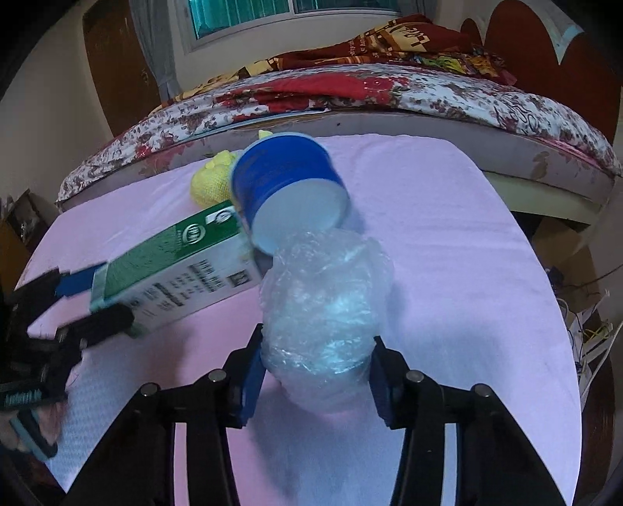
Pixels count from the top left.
Q1. What's the z-distance of pixel [368, 227] from the camera? Roughly is fine. Tell me briefly.
A1. Maybe 0.19 meters.

Q2. Roughly how far is pixel [401, 90] from pixel [151, 244] in the actual scene? Roughly is fine. Tell me briefly.
A2. They're about 0.40 meters apart.

Q3. Estimate the distance between the camera and pixel [151, 244]. Roughly is fine. Tell me briefly.
A3. Pixel [151, 244] sits about 0.13 meters away.

Q4. Quick one: depth of pixel [401, 90]? Roughly is fine. Tell me briefly.
A4. Estimated at 0.29 meters.

Q5. Distance of pixel [131, 144] relative to pixel [208, 175]? Roughly is fine. Tell me briefly.
A5. ~0.43 meters

Q6. checking depth order, pixel [208, 175] or pixel [131, 144] nearer the camera? Tell me briefly.
A6. Pixel [208, 175] sits closer.

Q7. What's the camera depth reading for pixel [256, 283]? Roughly is fine. Tell me briefly.
A7. Approximately 0.17 meters.

